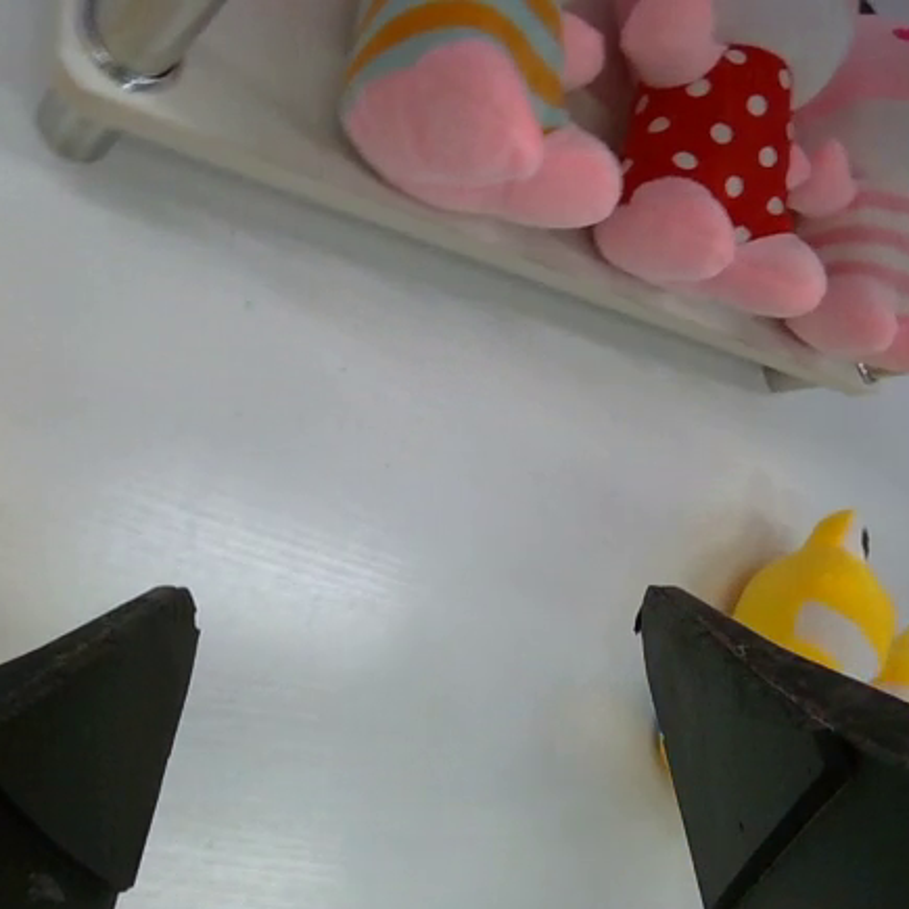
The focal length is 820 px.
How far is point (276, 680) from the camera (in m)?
0.331
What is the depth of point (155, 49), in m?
0.217
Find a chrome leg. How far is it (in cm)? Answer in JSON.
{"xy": [138, 40], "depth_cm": 21.5}
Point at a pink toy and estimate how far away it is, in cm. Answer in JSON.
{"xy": [905, 103], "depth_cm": 39.3}
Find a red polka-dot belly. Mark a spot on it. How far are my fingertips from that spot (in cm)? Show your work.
Where the fingertips would meet: at (416, 602), depth ~ 14.9 cm
Red polka-dot belly: at (715, 130), depth ~ 30.8 cm
Forward = object depth - fingertip depth = 30.8 - 14.9 = 15.9 cm
Right of the fingertips ~ 10.7 cm
Down from the fingertips ~ -16.1 cm
Straight-line distance = sqrt(forward**2 + right**2 + down**2) = sqrt(15.9**2 + 10.7**2 + (-16.1)**2) = 25.0 cm
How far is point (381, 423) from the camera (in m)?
0.364
